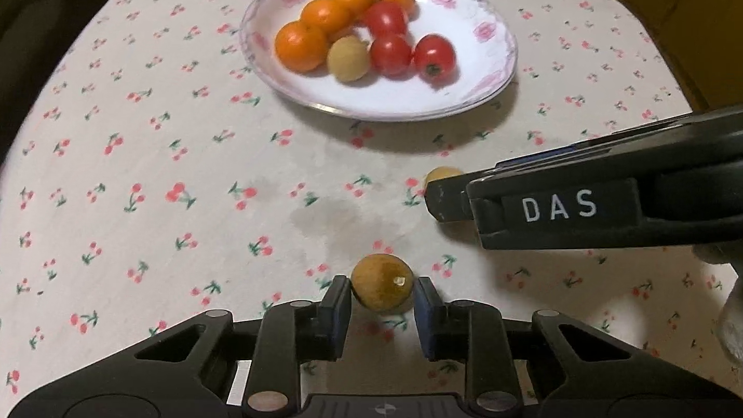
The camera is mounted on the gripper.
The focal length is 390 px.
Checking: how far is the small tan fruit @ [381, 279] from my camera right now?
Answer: 15.1 centimetres
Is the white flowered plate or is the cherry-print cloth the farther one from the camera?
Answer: the white flowered plate
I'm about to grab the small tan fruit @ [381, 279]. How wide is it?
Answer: 2.4 centimetres
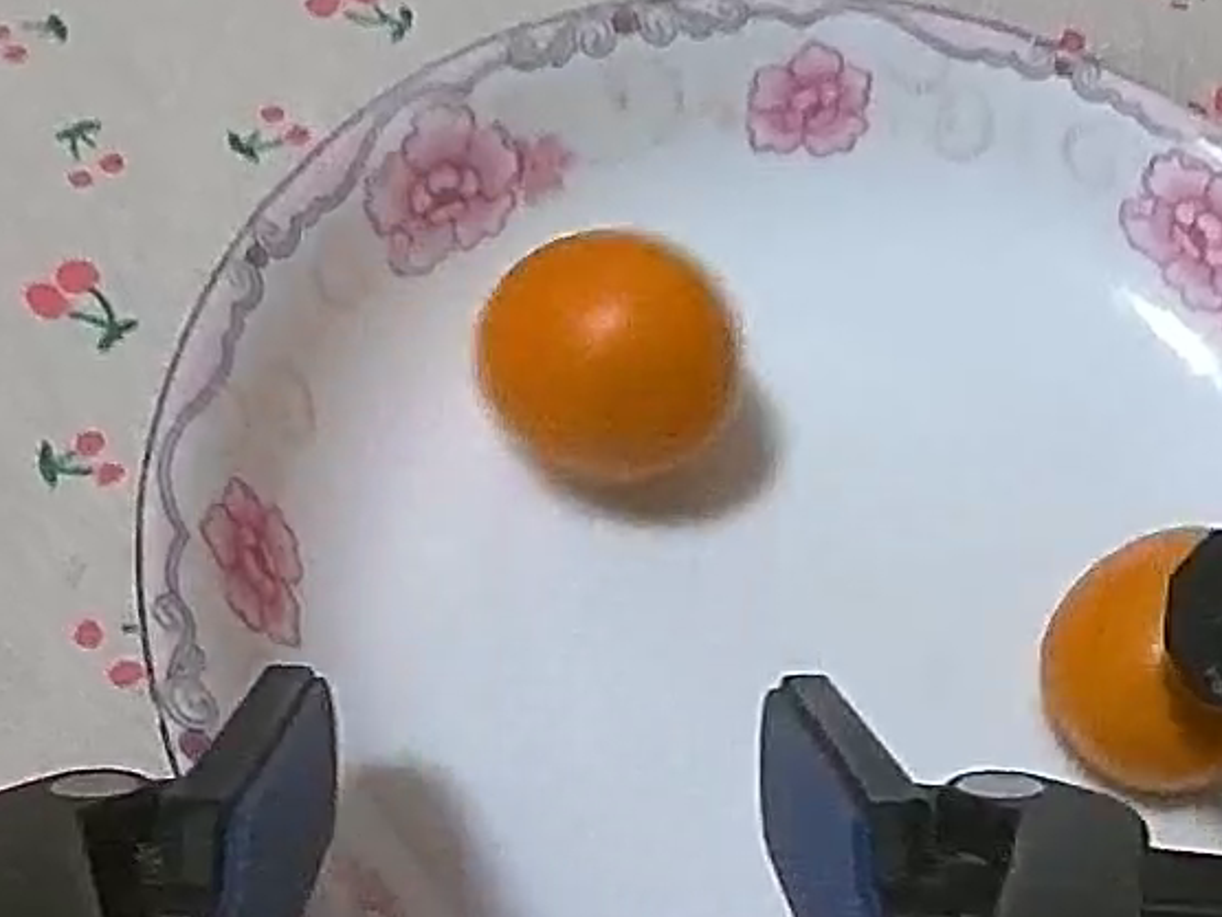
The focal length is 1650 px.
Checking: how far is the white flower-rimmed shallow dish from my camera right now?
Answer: 25.0 centimetres
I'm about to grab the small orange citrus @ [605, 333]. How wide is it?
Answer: 3.2 centimetres
